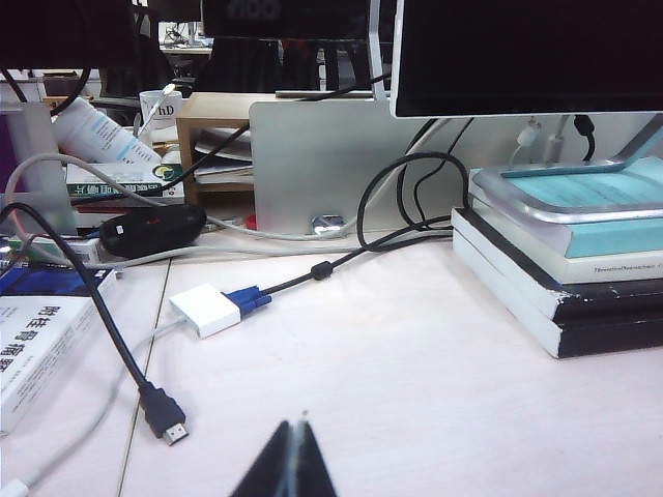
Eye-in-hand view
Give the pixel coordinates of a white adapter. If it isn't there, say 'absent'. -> x=204, y=309
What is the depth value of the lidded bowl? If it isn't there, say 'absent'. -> absent
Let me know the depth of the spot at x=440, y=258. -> 515 mm
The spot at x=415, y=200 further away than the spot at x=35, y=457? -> Yes
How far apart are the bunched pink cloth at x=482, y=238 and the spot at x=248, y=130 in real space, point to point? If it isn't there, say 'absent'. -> absent
